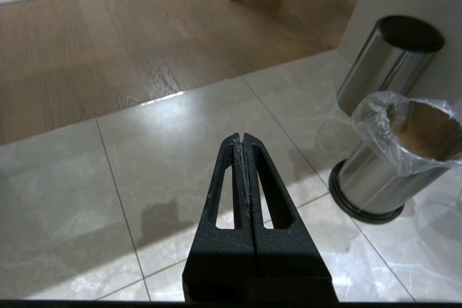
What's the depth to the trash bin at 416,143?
77 cm
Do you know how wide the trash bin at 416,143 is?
25 cm
